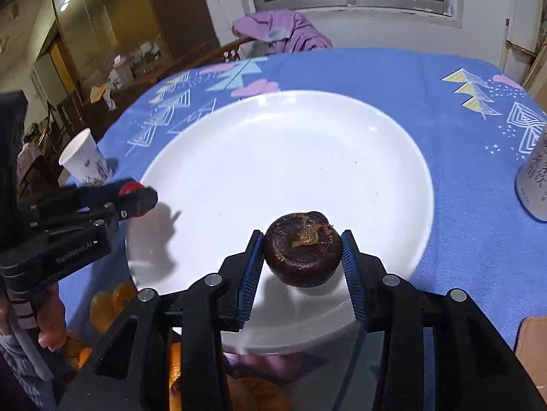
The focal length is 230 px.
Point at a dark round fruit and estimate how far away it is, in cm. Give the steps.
Pixel: (302, 247)
Endpoints: (300, 212), (306, 288)
Span in pixels = sqrt((306 - 300)^2 + (288 - 212)^2) = 76 px
True span: about 3.9 cm
Depth = focal length * true span / span in pixels = 230 * 3.9 / 76 = 11.8 cm
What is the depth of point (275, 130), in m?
0.253
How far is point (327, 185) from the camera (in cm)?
19.8
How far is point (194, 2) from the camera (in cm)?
90.3
